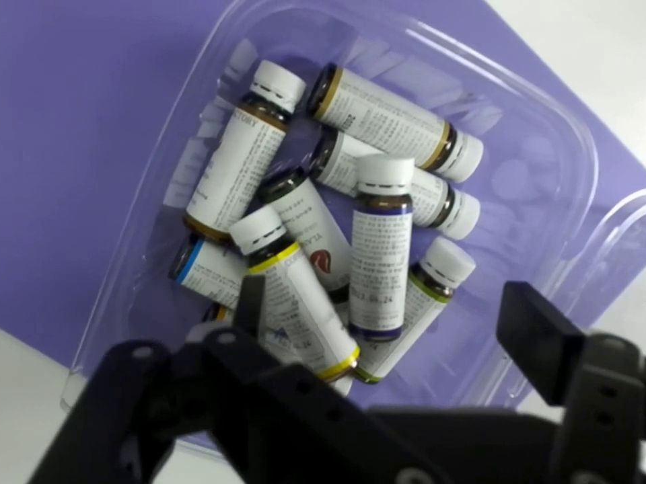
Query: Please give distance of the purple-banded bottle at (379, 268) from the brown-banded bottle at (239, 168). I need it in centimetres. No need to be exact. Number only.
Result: 7
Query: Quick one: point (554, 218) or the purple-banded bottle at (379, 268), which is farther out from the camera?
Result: point (554, 218)
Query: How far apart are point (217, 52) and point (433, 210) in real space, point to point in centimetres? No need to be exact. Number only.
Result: 12
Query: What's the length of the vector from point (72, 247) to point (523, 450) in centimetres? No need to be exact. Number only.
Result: 21
